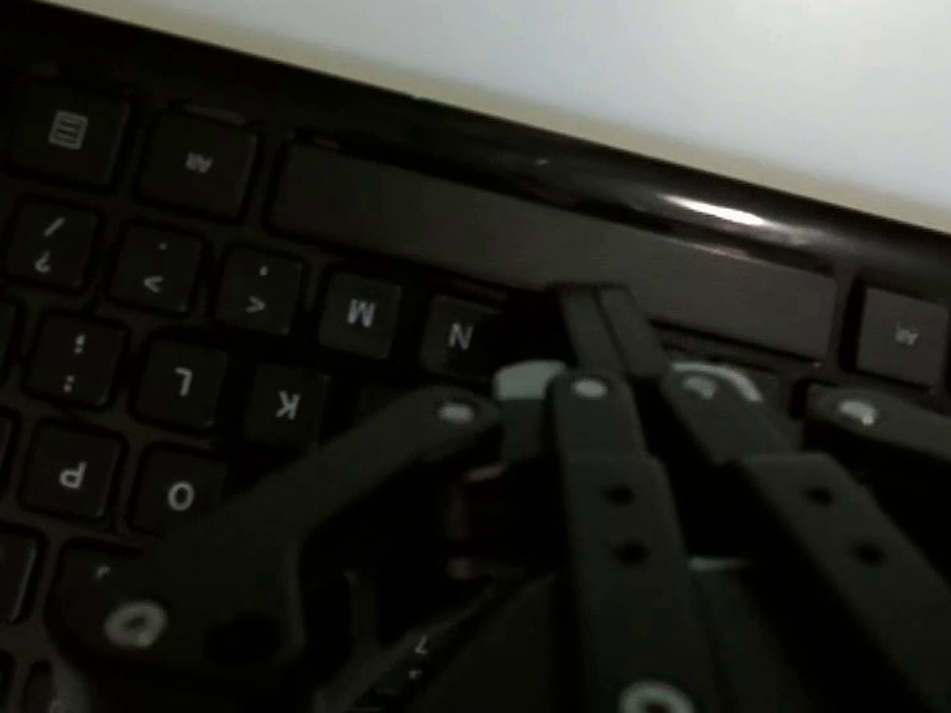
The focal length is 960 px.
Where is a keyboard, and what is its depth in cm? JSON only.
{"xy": [185, 269], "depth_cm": 17.1}
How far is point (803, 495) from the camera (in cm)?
9.7
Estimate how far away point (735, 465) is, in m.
0.104
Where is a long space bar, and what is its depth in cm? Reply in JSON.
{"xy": [403, 210], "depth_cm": 17.8}
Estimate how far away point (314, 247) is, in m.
0.177
